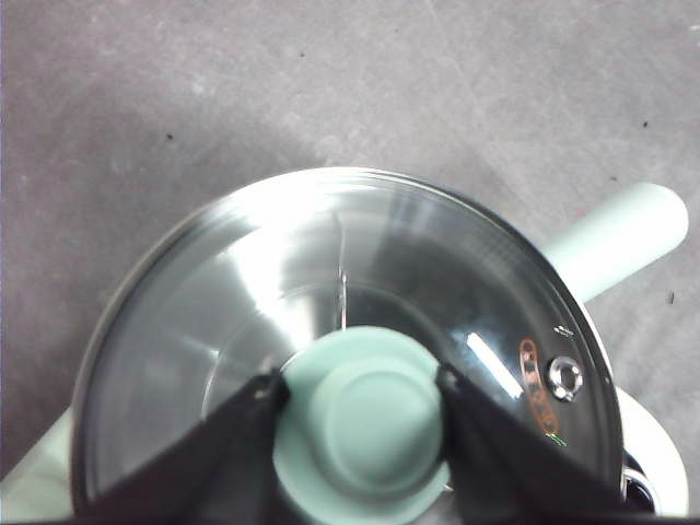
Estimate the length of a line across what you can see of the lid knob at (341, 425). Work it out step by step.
Real span ≈ 3.7 cm
Edge pixels: (277, 425), (443, 425)
Span in pixels = 443 - 277 = 166 px
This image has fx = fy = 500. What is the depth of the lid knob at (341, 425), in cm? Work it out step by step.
Distance from the camera = focal length * real span / span in pixels = 500 * 3.7 / 166 = 11.1 cm
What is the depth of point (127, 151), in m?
0.31
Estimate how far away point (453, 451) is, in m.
0.11
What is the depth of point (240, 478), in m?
0.09
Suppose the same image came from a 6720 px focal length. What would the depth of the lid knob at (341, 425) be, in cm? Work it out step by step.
Distance from the camera = focal length * real span / span in pixels = 6720 * 3.7 / 166 = 149.8 cm
